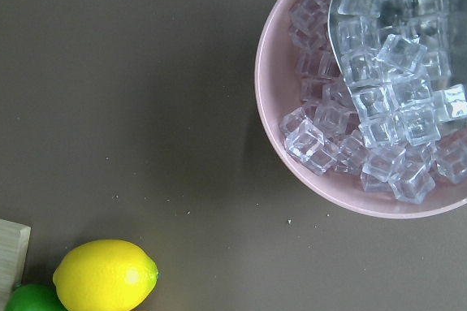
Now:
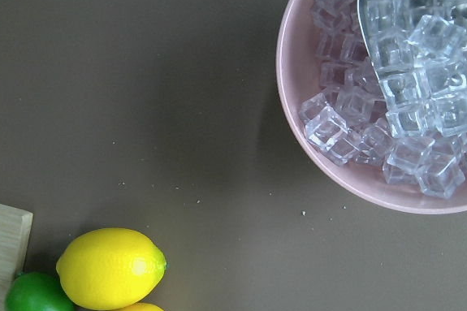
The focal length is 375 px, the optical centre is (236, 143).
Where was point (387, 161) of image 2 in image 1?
[363, 170]
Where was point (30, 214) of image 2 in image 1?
[28, 228]
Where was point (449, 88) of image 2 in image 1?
[415, 100]
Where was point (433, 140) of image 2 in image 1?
[404, 150]
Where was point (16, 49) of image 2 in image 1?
[14, 72]
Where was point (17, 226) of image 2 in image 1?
[15, 239]
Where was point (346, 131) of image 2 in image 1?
[322, 143]
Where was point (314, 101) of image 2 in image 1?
[294, 115]
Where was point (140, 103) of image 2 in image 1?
[132, 120]
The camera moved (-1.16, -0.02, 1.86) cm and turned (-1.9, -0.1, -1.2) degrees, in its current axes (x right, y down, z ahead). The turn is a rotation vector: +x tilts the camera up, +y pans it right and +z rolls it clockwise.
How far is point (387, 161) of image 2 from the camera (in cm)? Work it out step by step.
Match in image 1: (363, 170)
Lens distortion: small
With the camera's turn undone = (363, 170) rotated by (1.9, 0.1, 1.2) degrees = (363, 160)
Parallax in x = 363 - 387 = -24 px
Pixels from centre = 363 - 236 = 127 px
Depth = (focal length × move right - pixels from centre × move ahead) / parallax = (375 × (-1.16) - 127 × 1.86) / (-24) = (-435 - 236.22) / (-24) = -671.22 / (-24) = 28.0 cm
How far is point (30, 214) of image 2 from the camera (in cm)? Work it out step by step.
Match in image 1: (28, 228)
Lens distortion: small
With the camera's turn undone = (28, 228) rotated by (1.9, 0.1, 1.2) degrees = (29, 211)
Parallax in y = 211 - 214 = -3 px, too small to triangulate
Depth ≈ 36.1 cm
